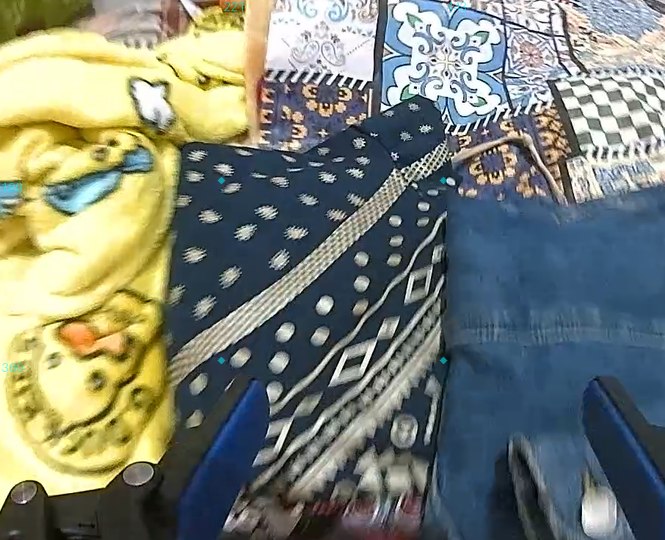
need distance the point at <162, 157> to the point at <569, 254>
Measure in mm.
257 mm.
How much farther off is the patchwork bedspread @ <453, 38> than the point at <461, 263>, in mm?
155 mm.
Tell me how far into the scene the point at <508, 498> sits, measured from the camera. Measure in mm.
152 mm.
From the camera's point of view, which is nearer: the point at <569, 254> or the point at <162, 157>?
The point at <569, 254>.
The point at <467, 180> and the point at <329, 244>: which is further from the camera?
The point at <467, 180>.
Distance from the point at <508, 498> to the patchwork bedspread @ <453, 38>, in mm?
391 mm.
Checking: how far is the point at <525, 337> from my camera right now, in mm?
190 mm.
